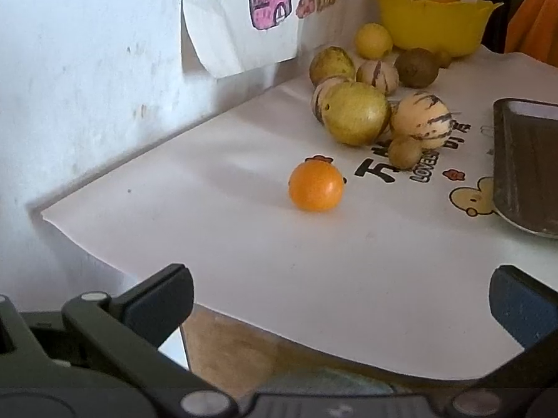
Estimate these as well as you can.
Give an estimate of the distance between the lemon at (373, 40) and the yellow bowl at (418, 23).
8 centimetres.
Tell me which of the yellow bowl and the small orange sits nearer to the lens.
The small orange.
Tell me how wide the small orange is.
3 centimetres.
